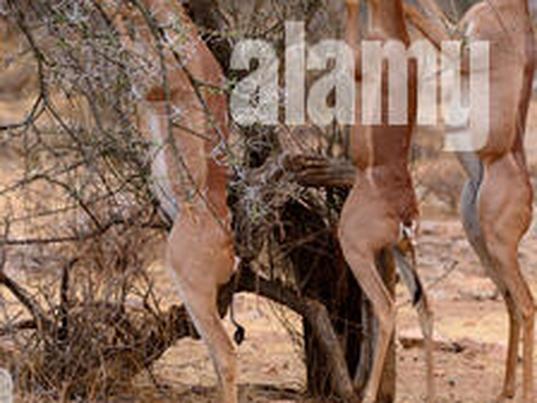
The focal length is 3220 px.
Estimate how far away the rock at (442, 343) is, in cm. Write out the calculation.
Edges: (397, 339), (465, 346)
Physical size ~ 40.0 cm
Size in the image = sqrt((465 - 397)**2 + (346 - 339)**2) = 68 px
Depth = focal length * physical size / size in the image = 3220 * 40.0 / 68 = 1894.1 cm
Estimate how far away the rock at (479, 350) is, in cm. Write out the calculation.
Edges: (453, 345), (505, 353)
Physical size ~ 30.8 cm
Size in the image = sqrt((505 - 453)**2 + (353 - 345)**2) = 53 px
Depth = focal length * physical size / size in the image = 3220 * 30.8 / 53 = 1871.2 cm
